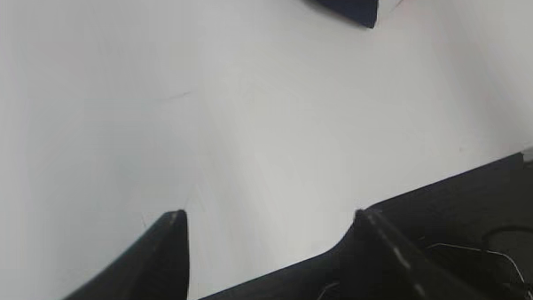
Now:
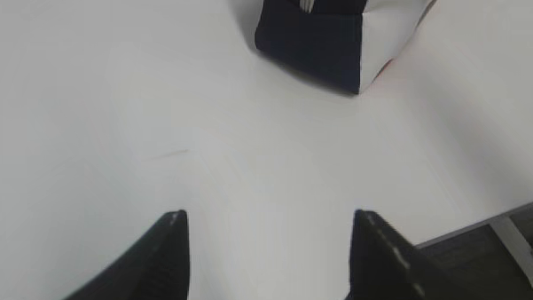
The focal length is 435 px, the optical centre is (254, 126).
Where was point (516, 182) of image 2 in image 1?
[522, 129]
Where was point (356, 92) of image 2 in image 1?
[372, 27]
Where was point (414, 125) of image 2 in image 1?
[430, 64]
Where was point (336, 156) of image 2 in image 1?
[346, 102]
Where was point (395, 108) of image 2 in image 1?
[412, 43]
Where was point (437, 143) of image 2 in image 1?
[450, 85]
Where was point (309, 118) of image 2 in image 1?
[321, 56]
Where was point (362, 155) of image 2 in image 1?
[372, 101]
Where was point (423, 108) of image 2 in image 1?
[442, 43]
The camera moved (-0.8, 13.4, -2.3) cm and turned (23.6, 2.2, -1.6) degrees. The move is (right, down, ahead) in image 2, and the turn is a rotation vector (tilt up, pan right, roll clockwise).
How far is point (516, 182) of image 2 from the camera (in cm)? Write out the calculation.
Same point in image 1: (522, 129)
Lens distortion: small
Corrected for the turn = (522, 129) rotated by (-23.6, -2.2, 1.6) degrees = (521, 325)
Disparity in y = 325 − 182 = 143 px
Pixels from centre = 325 − 126 = 199 px
Depth = (focal length × move down − pixels from centre × move ahead) ÷ disparity = (435 × 13.4 − 199 × (-2.3)) ÷ 143 = (5829 − (-457.7)) ÷ 143 = 6286.7 ÷ 143 = 44.0 cm
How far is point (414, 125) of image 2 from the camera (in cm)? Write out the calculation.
Same point in image 1: (430, 64)
Lens distortion: small
Corrected for the turn = (430, 64) rotated by (-23.6, -2.2, 1.6) degrees = (415, 251)
Disparity in y = 251 − 125 = 126 px
Pixels from centre = 251 − 126 = 125 px
Depth = (focal length × move down − pixels from centre × move ahead) ÷ disparity = (435 × 13.4 − 125 × (-2.3)) ÷ 126 = (5829 − (-287.5)) ÷ 126 = 6116.5 ÷ 126 = 48.5 cm
